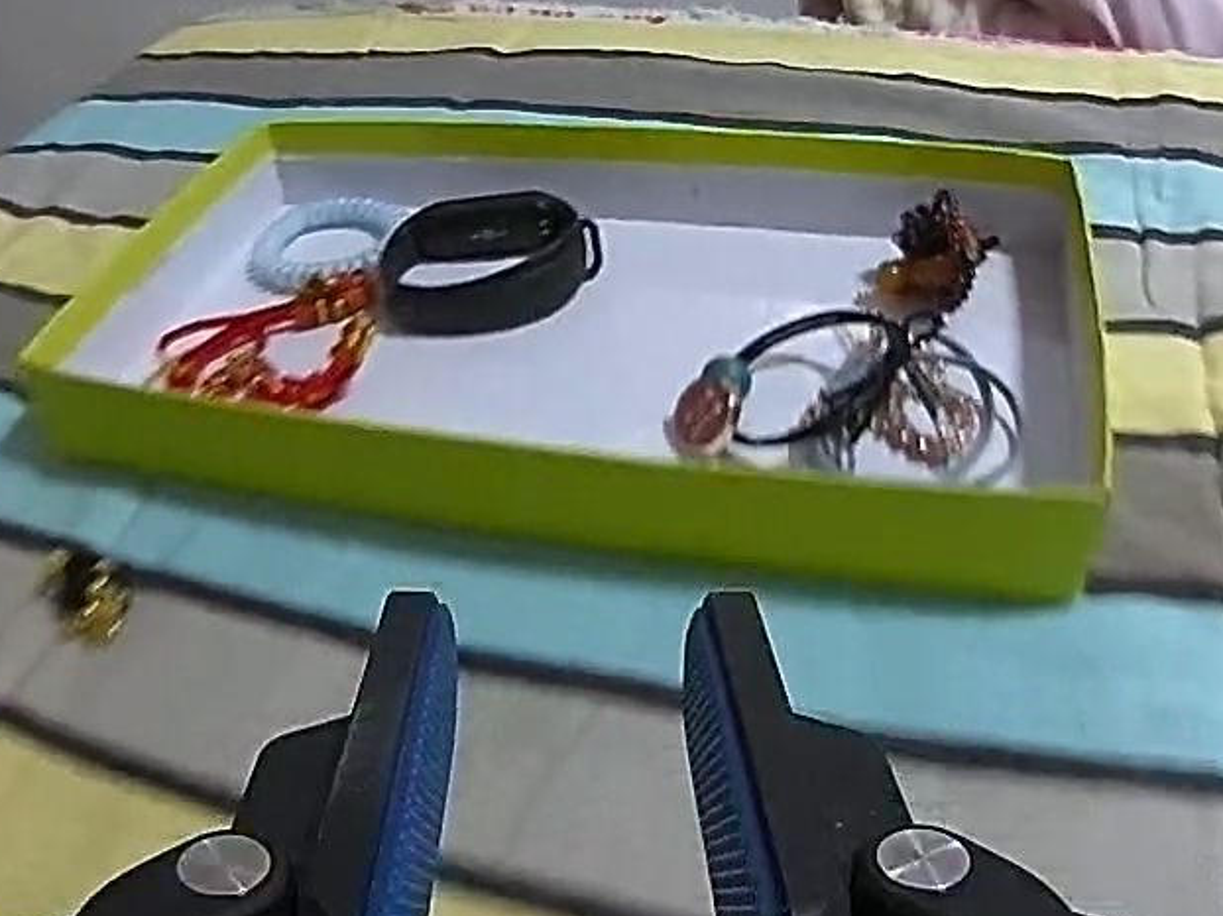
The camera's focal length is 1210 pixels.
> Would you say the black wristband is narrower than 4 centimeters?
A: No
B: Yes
A
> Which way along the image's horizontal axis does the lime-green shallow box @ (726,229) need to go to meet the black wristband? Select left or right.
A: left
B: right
A
